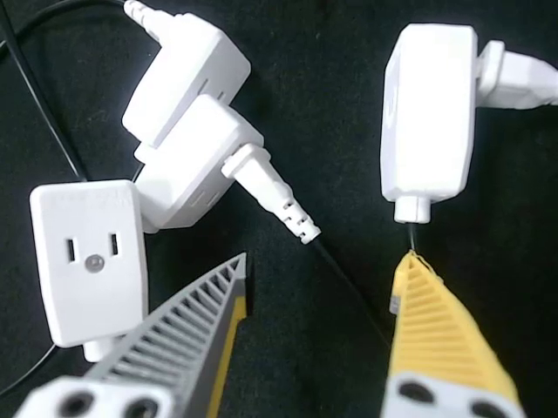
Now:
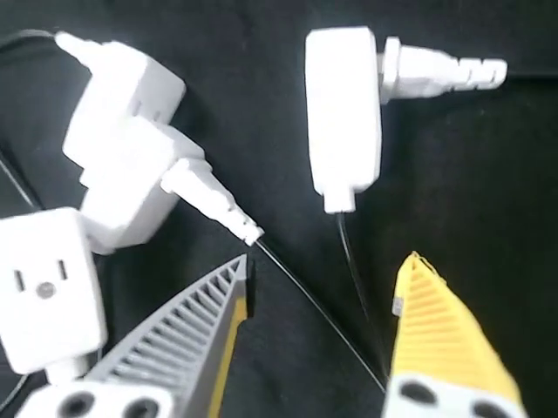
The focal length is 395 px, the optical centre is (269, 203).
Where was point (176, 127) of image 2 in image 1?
[236, 109]
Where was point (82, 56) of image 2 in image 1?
[151, 26]
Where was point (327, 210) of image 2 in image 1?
[397, 218]
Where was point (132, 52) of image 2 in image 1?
[206, 27]
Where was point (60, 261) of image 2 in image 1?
[113, 235]
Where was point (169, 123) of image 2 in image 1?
[229, 103]
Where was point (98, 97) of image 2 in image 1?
[165, 70]
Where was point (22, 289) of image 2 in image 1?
[72, 259]
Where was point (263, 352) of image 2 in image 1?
[303, 355]
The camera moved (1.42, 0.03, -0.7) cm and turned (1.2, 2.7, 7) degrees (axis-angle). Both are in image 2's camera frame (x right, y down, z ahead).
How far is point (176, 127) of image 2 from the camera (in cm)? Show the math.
Same point in image 1: (236, 109)
Lens distortion: small
With the camera's turn undone = (236, 109) rotated by (-1.2, -2.7, -7) degrees = (207, 123)
Shift in x = 207 − 176 = 31 px
Pixels from centre = 207 − 269 = -62 px
Depth = (focal length × move right − pixels from centre × move ahead) ÷ shift = (395 × 1.42 − (-62) × (-0.7)) ÷ 31 = (560.9 − 43.4) ÷ 31 = 517.5 ÷ 31 = 16.7 cm
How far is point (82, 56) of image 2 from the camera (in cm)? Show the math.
Same point in image 1: (151, 26)
Lens distortion: small
With the camera's turn undone = (151, 26) rotated by (-1.2, -2.7, -7) degrees = (111, 50)
Shift in x = 111 − 82 = 29 px
Pixels from centre = 111 − 269 = -158 px
Depth = (focal length × move right − pixels from centre × move ahead) ÷ shift = (395 × 1.42 − (-158) × (-0.7)) ÷ 29 = (560.9 − 110.6) ÷ 29 = 450.3 ÷ 29 = 15.5 cm
